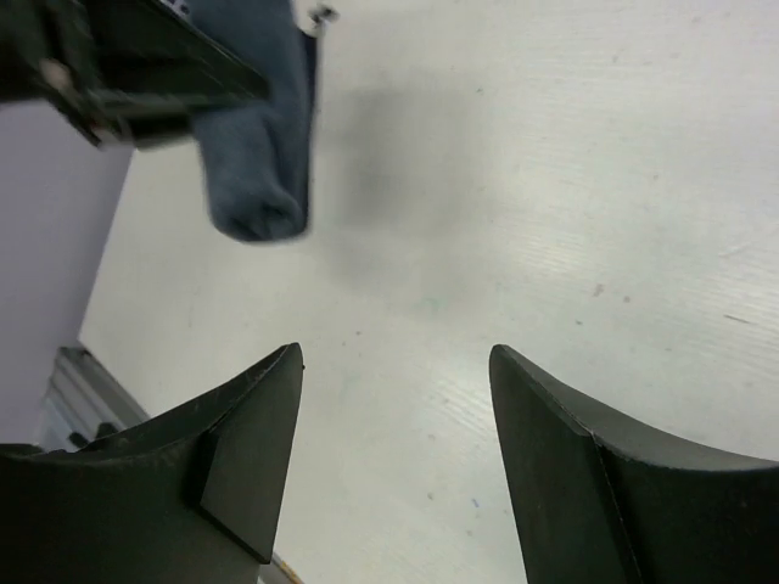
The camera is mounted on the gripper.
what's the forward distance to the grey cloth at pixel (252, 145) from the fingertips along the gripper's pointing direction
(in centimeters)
12.5 cm
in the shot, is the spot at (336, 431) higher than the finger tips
no
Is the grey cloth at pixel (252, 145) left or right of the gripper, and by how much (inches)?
left: 2.8 in
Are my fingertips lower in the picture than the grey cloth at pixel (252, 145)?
yes
